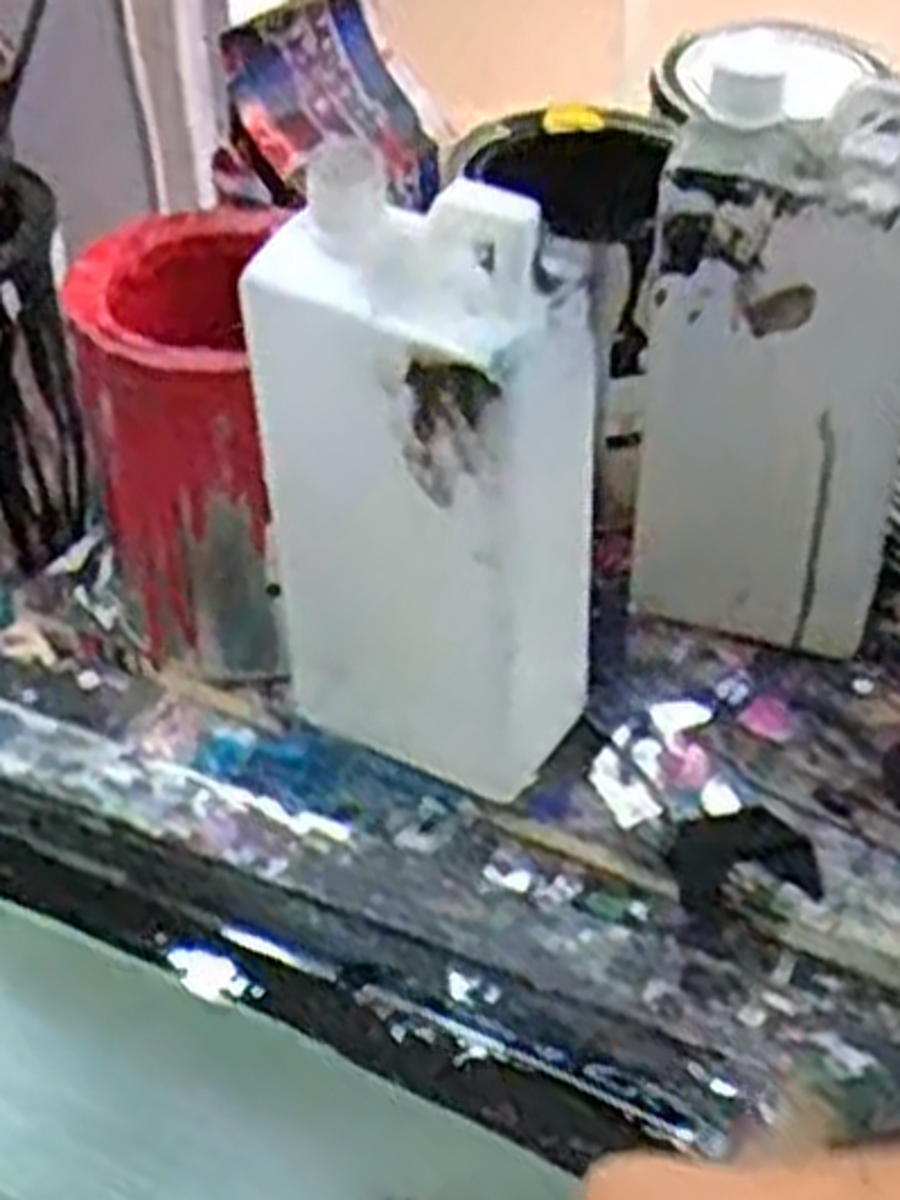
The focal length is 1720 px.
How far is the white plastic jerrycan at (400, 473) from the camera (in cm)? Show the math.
Opposite edges: (460, 177), (430, 773)
Actual size ≈ 19.8 cm
Size in pixels = √((460 − 430)² + (773 − 177)²) = 597 px
Depth = focal length × actual size / size in pixels = 1720 × 19.8 / 597 = 57.0 cm
